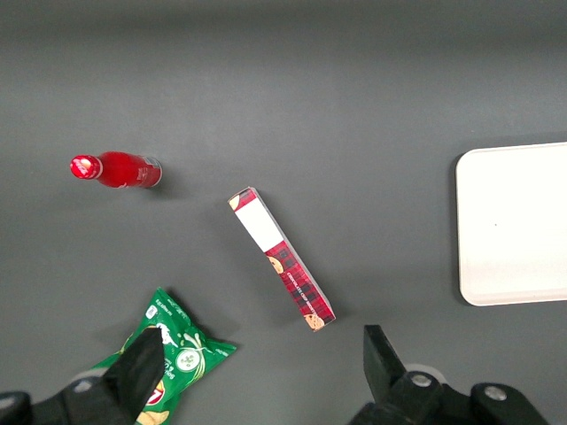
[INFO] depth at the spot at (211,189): 59.2 cm.
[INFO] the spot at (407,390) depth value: 9.9 cm.
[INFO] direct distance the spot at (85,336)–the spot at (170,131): 40.1 cm.
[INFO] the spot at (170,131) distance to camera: 58.0 cm.
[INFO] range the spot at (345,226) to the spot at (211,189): 24.2 cm.
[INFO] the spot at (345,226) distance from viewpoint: 60.1 cm.
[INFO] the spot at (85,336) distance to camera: 61.8 cm.
